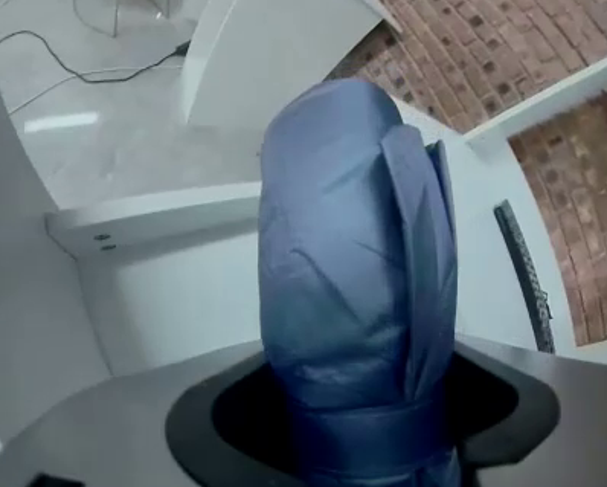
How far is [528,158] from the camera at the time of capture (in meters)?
0.44

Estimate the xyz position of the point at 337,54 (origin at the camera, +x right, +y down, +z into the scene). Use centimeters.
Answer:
(9.1, -70.9, 70.6)

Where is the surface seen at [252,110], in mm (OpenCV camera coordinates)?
(-245, -570, 940)

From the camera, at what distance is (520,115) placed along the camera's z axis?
27.4cm

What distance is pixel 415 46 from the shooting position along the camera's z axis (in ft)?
1.95

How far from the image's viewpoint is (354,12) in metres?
0.53

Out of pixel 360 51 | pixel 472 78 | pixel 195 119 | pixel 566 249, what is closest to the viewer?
pixel 566 249

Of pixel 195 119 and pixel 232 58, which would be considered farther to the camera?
pixel 195 119

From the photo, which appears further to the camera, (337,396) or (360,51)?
(360,51)

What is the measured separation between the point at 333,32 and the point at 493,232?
797mm

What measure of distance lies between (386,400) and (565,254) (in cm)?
80.8

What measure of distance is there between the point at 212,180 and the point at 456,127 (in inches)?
37.39

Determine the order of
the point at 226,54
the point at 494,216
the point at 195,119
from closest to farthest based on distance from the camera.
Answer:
1. the point at 494,216
2. the point at 226,54
3. the point at 195,119

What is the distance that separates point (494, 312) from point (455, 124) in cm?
64.2

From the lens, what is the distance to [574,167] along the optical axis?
1.105 feet

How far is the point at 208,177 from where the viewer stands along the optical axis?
94.7 centimetres

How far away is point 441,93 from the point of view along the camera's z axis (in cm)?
58.5

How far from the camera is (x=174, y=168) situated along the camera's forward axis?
91.0cm

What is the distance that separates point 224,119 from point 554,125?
121.4 centimetres

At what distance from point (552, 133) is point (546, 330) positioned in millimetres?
547

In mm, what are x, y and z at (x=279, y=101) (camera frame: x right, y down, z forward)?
(-127, -610, 921)

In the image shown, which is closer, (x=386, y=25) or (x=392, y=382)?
(x=392, y=382)

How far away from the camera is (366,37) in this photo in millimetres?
727
